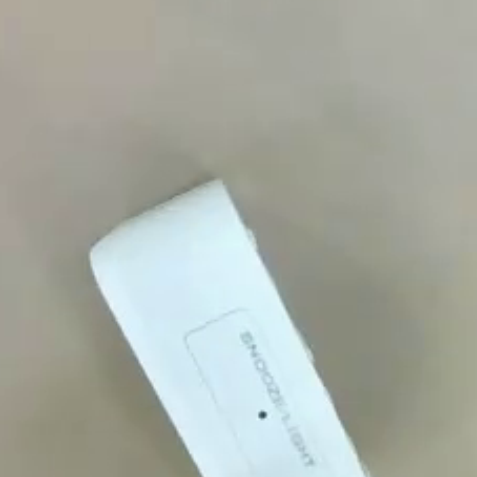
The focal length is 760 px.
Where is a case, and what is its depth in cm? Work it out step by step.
Position in the image: (242, 379)
Opposite edges: (171, 423), (310, 354)
Size in pixels = √((310 - 171)² + (423 - 354)²) = 155 px
Actual size ≈ 4.8 cm
Depth = focal length × actual size / size in pixels = 760 × 4.8 / 155 = 23.5 cm
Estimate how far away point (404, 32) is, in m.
0.267
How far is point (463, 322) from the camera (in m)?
0.294
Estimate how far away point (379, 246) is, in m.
0.289
